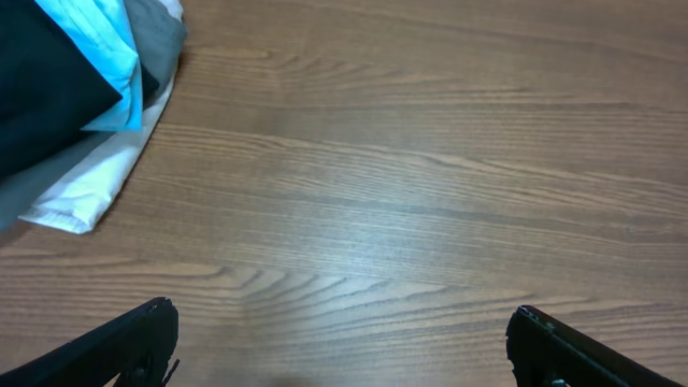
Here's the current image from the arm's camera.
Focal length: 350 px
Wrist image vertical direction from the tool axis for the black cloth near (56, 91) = Up
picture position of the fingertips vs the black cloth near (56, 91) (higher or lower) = Lower
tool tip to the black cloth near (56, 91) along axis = 0.21 m
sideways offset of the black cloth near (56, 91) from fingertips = 0.23 m left
